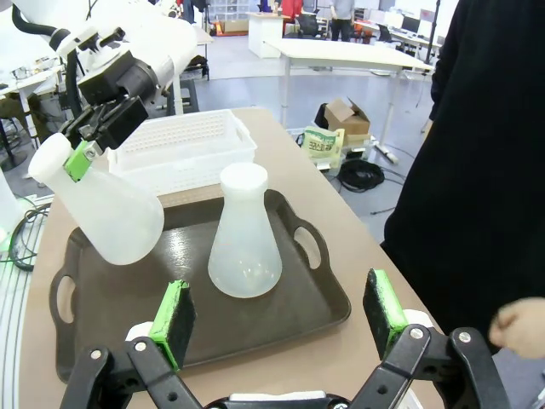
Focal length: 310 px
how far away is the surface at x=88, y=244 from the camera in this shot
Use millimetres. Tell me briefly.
Seen from the camera, the surface at x=88, y=244 lies at a depth of 461 mm.
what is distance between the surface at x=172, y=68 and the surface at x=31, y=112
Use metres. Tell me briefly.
The straight-line distance between the surface at x=172, y=68 and the surface at x=31, y=112 is 2.271 m.
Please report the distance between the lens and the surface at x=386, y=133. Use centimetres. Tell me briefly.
The surface at x=386, y=133 lies at roughly 243.0 cm from the camera.
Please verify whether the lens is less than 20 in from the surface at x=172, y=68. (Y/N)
Y
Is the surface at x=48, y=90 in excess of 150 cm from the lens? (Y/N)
Y
